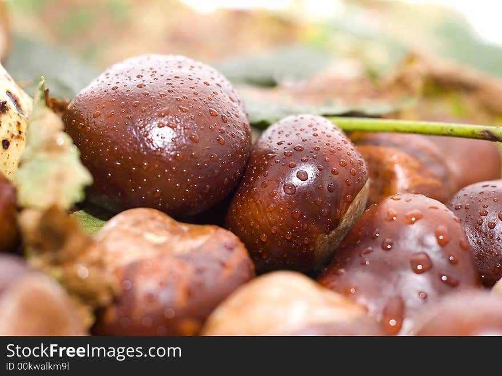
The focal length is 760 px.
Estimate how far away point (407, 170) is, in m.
0.170
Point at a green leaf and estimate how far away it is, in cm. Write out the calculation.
Location: (49, 162)
Edge pixels: (41, 79), (54, 205)
Span in pixels = √((54 − 41)² + (205 − 79)²) = 127 px
Physical span ≈ 1.9 cm
Depth = focal length × physical span ÷ span in pixels = 760 × 1.9 ÷ 127 = 11.4 cm
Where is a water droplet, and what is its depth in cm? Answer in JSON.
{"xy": [393, 315], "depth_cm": 12.3}
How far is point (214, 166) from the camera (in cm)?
14.1
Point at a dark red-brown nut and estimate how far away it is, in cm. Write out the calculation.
Location: (161, 135)
Edge pixels: (63, 120), (250, 149)
Span in pixels = √((250 − 63)² + (149 − 120)²) = 189 px
Physical span ≈ 3.5 cm
Depth = focal length × physical span ÷ span in pixels = 760 × 3.5 ÷ 189 = 14.1 cm
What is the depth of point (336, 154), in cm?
14.5
